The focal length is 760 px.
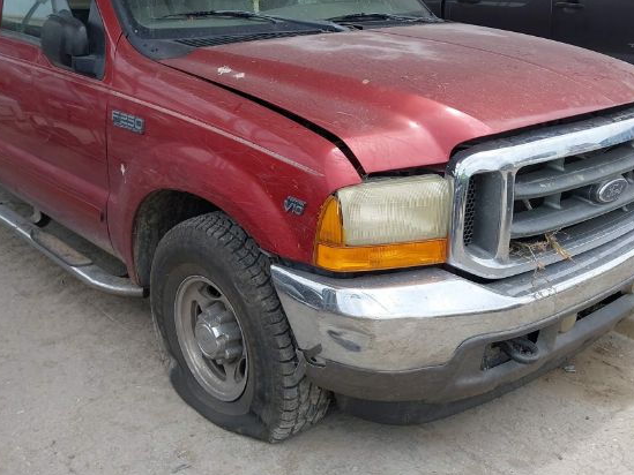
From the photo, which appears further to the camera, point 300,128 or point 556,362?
point 556,362

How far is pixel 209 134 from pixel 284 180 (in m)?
0.40

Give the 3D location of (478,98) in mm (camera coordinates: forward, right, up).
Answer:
(2552, 536, 463)

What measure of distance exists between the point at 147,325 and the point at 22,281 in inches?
38.9

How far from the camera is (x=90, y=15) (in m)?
3.22

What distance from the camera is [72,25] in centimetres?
304

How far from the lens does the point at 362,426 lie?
3087 mm

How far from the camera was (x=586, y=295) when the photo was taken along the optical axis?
267cm

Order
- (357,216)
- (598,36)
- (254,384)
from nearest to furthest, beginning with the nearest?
(357,216)
(254,384)
(598,36)

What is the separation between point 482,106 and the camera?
2503mm

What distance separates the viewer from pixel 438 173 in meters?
2.38

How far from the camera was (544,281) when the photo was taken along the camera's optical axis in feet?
8.40

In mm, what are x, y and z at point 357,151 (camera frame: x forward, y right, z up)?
(2299, 121, 259)

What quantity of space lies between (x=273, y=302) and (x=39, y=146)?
176cm

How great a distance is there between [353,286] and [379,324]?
0.14 m

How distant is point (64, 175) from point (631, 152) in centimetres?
245

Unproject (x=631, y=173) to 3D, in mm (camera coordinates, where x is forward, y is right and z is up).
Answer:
(3017, 1207, 250)

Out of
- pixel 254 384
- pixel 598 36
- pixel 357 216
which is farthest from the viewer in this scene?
pixel 598 36

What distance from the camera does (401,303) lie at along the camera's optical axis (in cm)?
232

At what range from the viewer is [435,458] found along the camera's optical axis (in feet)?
9.55

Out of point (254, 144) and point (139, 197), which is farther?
point (139, 197)

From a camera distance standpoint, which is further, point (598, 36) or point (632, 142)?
point (598, 36)

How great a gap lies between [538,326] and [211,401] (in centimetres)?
128
